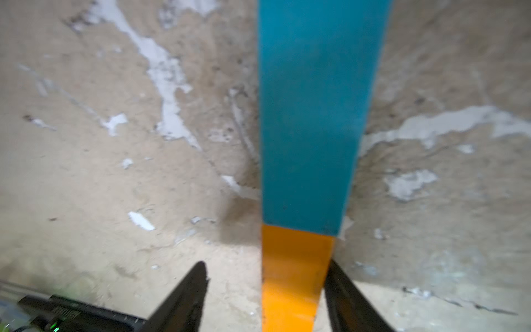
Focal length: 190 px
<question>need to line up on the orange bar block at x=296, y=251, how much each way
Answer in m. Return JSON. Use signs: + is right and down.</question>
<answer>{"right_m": 0.012, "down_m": -0.025}</answer>
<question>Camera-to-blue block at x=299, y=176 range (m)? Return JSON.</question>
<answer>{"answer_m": 0.060}</answer>
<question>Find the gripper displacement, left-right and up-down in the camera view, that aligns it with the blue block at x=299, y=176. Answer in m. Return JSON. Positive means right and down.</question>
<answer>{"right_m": 0.011, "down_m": -0.058}</answer>
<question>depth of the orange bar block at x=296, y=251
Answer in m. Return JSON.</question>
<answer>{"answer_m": 0.075}</answer>
